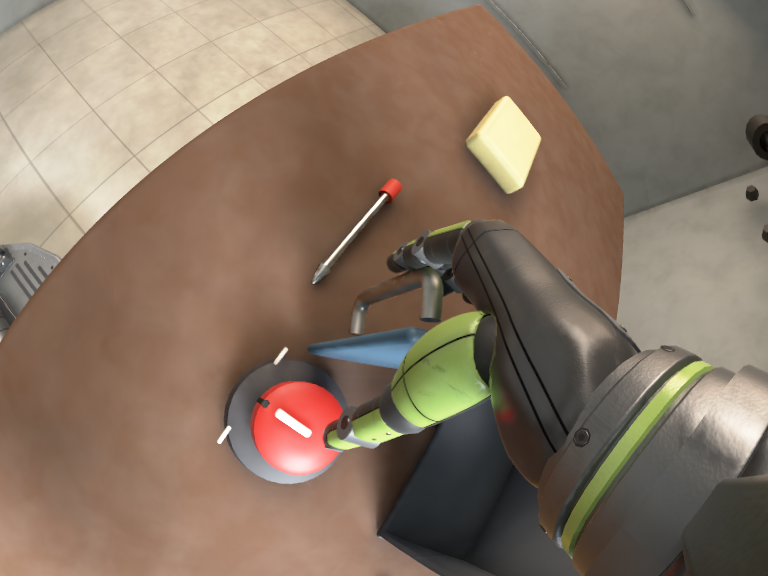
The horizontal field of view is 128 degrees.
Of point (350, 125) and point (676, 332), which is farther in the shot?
point (676, 332)

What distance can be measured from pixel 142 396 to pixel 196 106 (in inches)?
49.19

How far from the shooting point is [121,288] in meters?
0.20

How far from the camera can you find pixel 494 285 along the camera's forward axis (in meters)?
0.10

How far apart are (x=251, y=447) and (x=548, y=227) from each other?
514 mm

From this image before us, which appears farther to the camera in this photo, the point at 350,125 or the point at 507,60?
the point at 507,60

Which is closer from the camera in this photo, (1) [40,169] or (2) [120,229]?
(2) [120,229]

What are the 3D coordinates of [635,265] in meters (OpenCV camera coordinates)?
(1.335, -0.119, 1.485)

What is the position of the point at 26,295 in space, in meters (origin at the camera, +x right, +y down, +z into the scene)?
(-0.827, 0.017, 0.485)

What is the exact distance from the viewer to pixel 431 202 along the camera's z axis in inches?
14.80

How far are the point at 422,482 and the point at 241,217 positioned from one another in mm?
287

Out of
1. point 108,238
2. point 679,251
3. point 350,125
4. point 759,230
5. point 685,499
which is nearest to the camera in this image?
point 685,499

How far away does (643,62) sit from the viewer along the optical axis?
107.5 cm

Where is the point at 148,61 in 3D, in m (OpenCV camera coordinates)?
(-0.945, -0.909, 0.937)

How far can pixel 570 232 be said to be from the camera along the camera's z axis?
55.5 centimetres

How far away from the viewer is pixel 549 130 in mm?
621

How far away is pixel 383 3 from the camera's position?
1.53m

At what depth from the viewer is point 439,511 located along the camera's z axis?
29.0 centimetres

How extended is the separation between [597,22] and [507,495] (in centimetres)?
189.5

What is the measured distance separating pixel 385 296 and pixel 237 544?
9.00 inches

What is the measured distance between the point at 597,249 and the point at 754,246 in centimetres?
122.8

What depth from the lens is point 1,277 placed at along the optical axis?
44.7 cm

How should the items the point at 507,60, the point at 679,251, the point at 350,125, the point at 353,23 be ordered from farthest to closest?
the point at 353,23 > the point at 679,251 > the point at 507,60 > the point at 350,125
